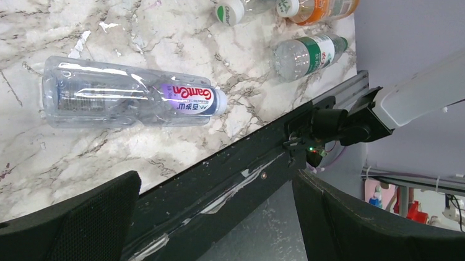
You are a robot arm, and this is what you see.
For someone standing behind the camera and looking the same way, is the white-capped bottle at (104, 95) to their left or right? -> left
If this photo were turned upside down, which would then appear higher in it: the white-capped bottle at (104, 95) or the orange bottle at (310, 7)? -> the white-capped bottle
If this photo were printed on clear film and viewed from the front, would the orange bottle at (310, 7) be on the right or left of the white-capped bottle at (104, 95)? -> right
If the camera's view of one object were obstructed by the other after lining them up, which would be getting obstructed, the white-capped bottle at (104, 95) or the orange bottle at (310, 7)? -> the orange bottle
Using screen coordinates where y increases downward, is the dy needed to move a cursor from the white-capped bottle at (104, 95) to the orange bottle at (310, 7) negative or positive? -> negative
